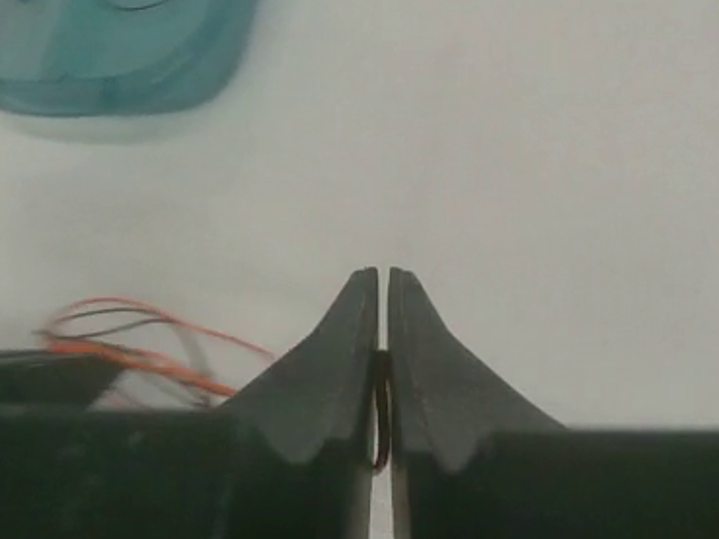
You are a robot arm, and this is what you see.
Is the spot at (49, 57) more distant from the camera than 40 centimetres?
Yep
Which sits closer to the camera, the spot at (433, 395) or the spot at (84, 28), in this frame?
The spot at (433, 395)
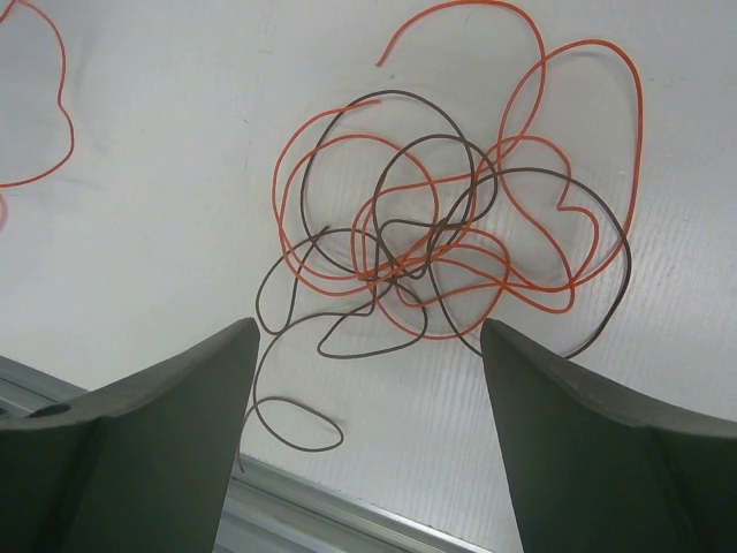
Is the spot at (620, 413) more distant from the camera than 10 centimetres?
Nope
Which sits closer to the camera, the spot at (621, 304) or the spot at (603, 379), in this frame?
The spot at (603, 379)
